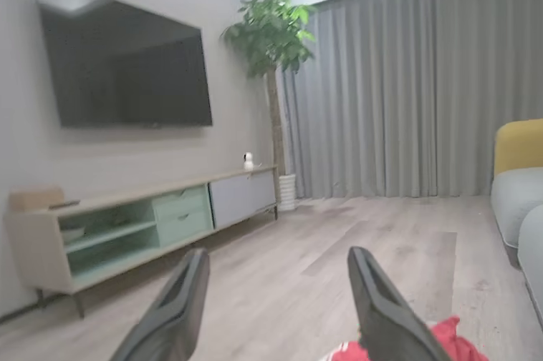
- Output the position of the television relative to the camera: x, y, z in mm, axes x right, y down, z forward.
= (-887, -1038, 2019)
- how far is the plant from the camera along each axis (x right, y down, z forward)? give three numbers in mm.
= (-75, -1716, 3084)
